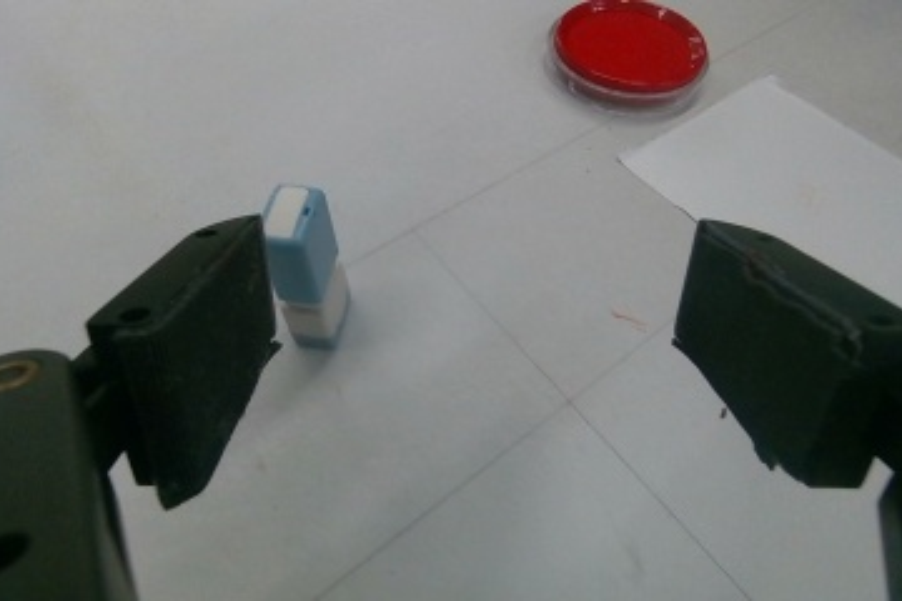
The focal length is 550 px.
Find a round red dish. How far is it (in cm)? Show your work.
Location: (627, 43)
Edges: (554, 50), (705, 50)
Span in pixels = 705 − 554 = 151 px
Real span ≈ 7.5 cm
Distance from the camera = focal length × real span / span in pixels = 550 × 7.5 / 151 = 27.3 cm
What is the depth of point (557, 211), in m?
0.228
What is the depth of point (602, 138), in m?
0.253
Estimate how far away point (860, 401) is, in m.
0.070
